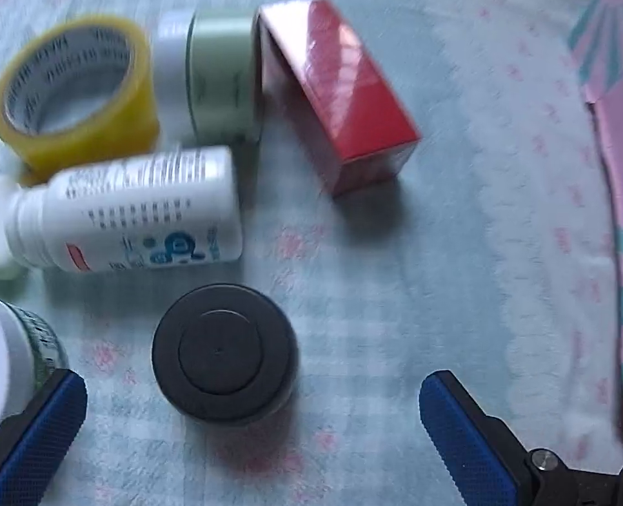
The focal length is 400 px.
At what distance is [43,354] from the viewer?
138 millimetres

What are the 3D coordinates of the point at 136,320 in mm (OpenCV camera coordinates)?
(-80, 31, 167)

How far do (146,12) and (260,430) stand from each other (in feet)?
0.87

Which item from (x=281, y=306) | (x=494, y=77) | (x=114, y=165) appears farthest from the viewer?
(x=494, y=77)

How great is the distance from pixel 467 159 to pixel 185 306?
168 millimetres

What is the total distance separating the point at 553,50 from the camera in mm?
247

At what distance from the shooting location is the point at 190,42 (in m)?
0.14

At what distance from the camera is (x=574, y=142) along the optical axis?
222 millimetres

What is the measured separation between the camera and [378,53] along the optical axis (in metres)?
0.22

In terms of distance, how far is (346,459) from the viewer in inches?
6.26

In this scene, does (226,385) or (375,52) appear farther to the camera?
(375,52)

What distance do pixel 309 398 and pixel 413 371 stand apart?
49 mm

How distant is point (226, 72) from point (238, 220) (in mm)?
62

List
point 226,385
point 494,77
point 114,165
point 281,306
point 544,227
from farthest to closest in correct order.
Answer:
point 494,77, point 544,227, point 281,306, point 114,165, point 226,385

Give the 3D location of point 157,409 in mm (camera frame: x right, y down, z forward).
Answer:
(-67, 70, 156)

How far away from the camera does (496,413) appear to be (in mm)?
171

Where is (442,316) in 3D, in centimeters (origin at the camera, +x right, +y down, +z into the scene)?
(6.4, 3.0, 18.3)

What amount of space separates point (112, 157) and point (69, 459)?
14.9 cm

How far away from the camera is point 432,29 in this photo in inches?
9.17

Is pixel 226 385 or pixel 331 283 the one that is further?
pixel 331 283

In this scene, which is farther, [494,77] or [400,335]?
[494,77]

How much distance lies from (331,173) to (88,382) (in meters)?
0.15

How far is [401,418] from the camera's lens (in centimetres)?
16.7
